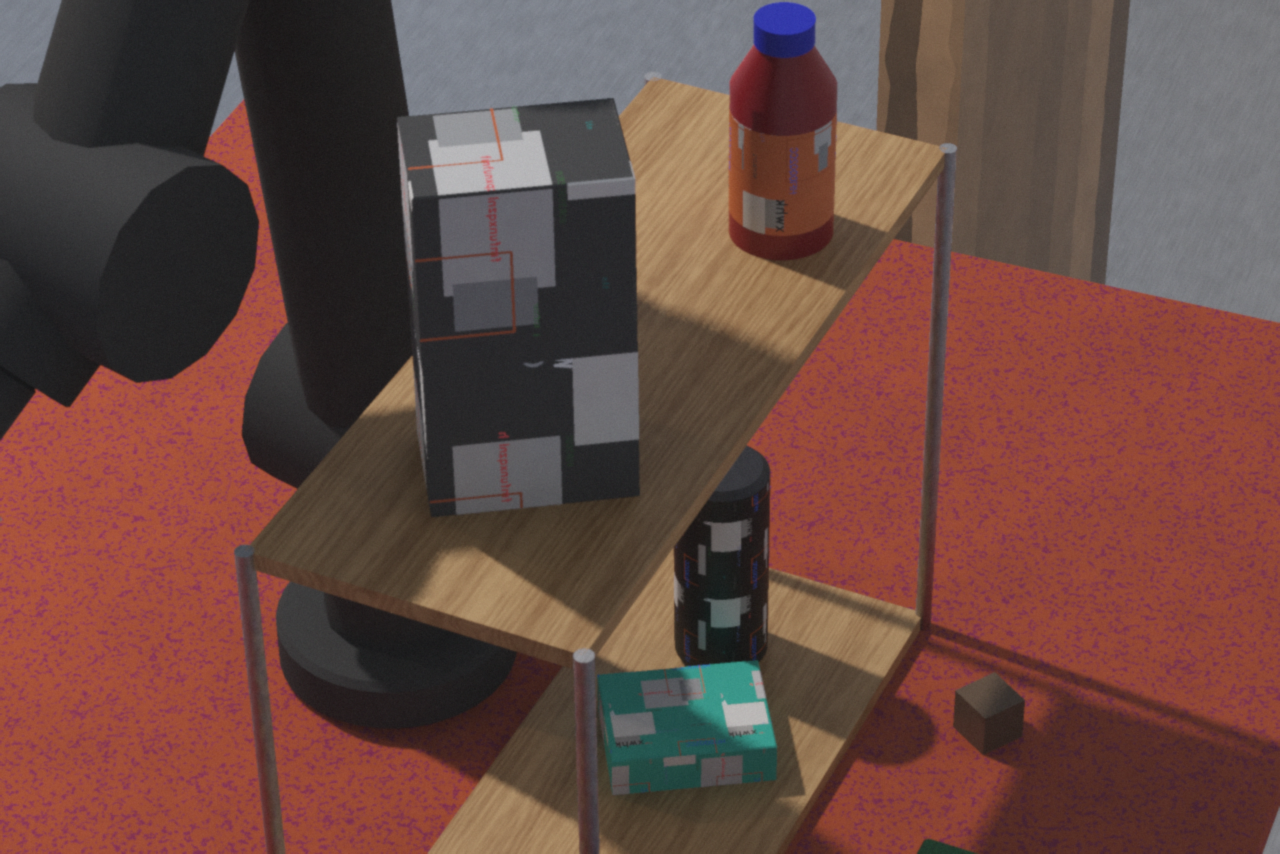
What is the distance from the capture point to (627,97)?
404.0 cm

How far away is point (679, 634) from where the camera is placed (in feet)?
6.414

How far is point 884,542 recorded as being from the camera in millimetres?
2066

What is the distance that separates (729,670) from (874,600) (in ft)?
0.412

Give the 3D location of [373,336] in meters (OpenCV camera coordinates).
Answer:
(-0.138, -0.047, 1.796)

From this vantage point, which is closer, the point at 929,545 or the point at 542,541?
the point at 542,541

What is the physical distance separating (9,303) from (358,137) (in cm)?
24.8

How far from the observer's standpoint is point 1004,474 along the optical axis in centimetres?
211.5

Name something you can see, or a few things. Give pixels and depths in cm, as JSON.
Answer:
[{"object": "can", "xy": [726, 570], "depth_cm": 190.7}, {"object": "bottle", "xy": [782, 139], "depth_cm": 168.1}]

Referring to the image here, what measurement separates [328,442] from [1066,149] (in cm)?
137.0

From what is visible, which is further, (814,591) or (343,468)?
(814,591)

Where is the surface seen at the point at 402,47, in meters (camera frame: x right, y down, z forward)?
(-0.282, -0.451, 4.132)

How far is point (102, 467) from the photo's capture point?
213.0cm

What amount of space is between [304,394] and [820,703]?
13.38 inches

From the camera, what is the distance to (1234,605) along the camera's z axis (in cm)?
201.8

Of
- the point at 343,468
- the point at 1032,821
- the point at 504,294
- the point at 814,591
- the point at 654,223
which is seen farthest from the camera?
the point at 814,591

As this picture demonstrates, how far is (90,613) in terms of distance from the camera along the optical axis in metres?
2.023

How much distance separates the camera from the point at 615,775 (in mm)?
1875
